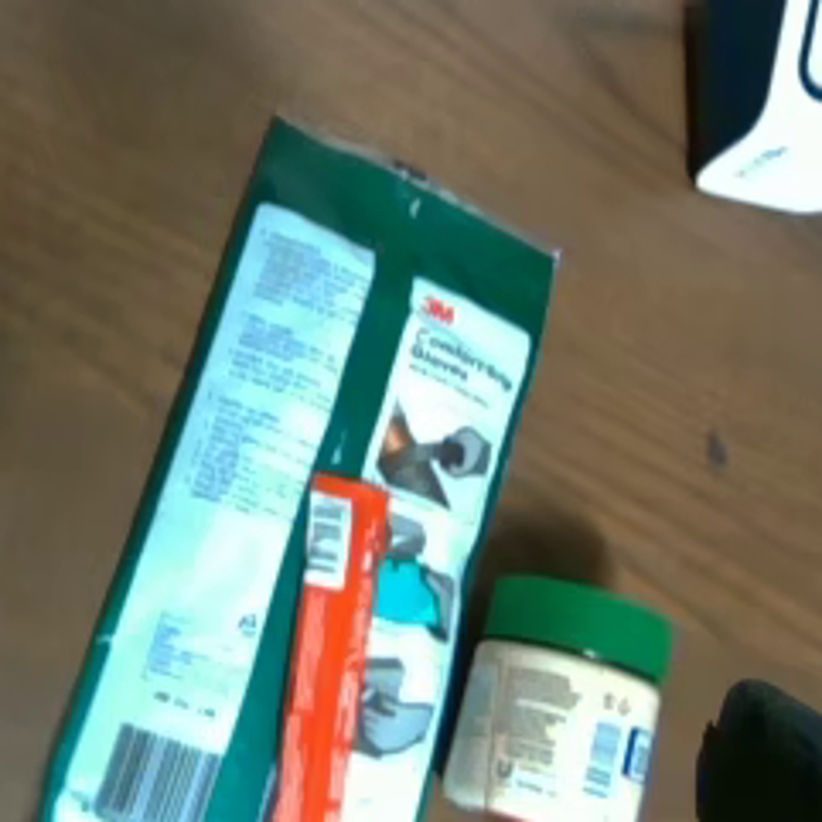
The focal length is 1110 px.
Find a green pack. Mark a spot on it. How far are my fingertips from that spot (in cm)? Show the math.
Where the fingertips would meet: pixel (246, 740), depth: about 9.5 cm
Green pack: pixel (373, 315), depth: about 43.3 cm
Forward = object depth - fingertip depth = 43.3 - 9.5 = 33.8 cm
Right of the fingertips: about 4.6 cm
Down from the fingertips: about -4.6 cm
Total distance = sqrt(forward^2 + right^2 + down^2) = sqrt(33.8^2 + 4.6^2 + (-4.6)^2) = 34.4 cm
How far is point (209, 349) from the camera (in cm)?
41.0
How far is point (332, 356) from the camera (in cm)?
42.1
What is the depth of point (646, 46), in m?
0.529
